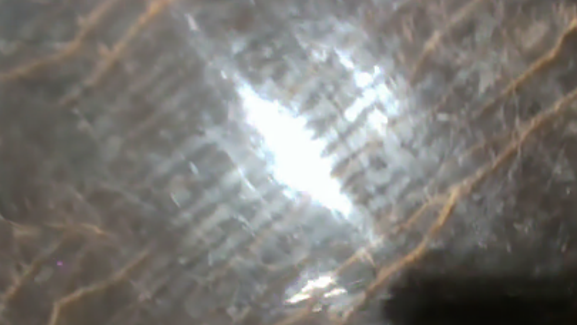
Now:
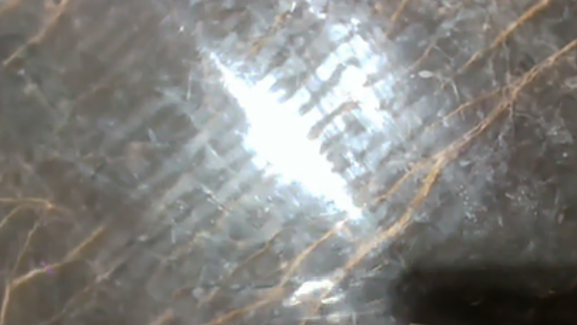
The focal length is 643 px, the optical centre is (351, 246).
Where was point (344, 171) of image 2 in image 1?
[367, 203]
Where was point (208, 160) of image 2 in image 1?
[244, 191]
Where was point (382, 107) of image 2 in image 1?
[403, 146]
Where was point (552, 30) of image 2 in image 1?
[557, 80]
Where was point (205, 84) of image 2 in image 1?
[243, 124]
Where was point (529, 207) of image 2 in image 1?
[535, 237]
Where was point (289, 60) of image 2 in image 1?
[320, 104]
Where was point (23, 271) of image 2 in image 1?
[71, 290]
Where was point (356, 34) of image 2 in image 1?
[381, 82]
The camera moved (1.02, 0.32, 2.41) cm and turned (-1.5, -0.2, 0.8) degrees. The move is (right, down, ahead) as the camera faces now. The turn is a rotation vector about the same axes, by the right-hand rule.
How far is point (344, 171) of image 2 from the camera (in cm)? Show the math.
Match in image 1: (367, 203)
Lens distortion: small
With the camera's turn undone = (367, 203) rotated by (1.5, 0.2, -0.8) degrees = (369, 186)
Shift in x = 369 - 344 = 25 px
Pixels from centre = 369 - 351 = 18 px
Depth = (focal length * move right - pixels from centre * move ahead) / shift = (643 * 1.02 - 18 * 2.41) / 25 = (655.86 - 43.38) / 25 = 612.48 / 25 = 24.5 cm
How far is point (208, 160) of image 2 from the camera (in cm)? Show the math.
Match in image 1: (244, 191)
Lens distortion: small
With the camera's turn undone = (244, 191) rotated by (1.5, 0.2, -0.8) degrees = (245, 176)
Shift in x = 245 - 208 = 37 px
Pixels from centre = 245 - 351 = -106 px
Depth = (focal length * move right - pixels from centre * move ahead) / shift = (643 * 1.02 - (-106) * 2.41) / 37 = (655.86 - (-255.46)) / 37 = 911.32 / 37 = 24.6 cm
